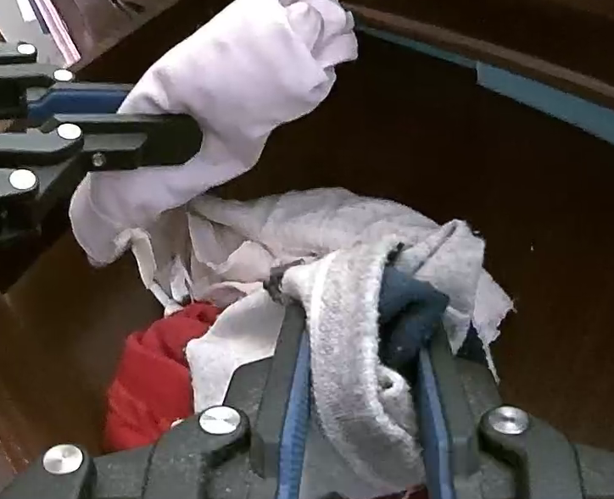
### What's the camera's distance to the grey garment at (x=360, y=366)?
About 3.7 in

### Of point (x=153, y=105) and point (x=535, y=463), which one is farther from the camera?
Point (x=153, y=105)

### Which of these two is further from the camera: point (x=352, y=107), point (x=34, y=85)?
Point (x=352, y=107)

### 10 in: is point (x=187, y=289) farther than that from the camera? True or false?
False

### How far does point (x=90, y=335) lie from the point of view of this shot?
About 9.2 in

### What's the distance to point (x=226, y=241) from the camera position?
About 8.1 in

### Based on this photo, what's the distance between the grey garment at (x=360, y=366) and point (x=187, y=289)?
About 5.2 in

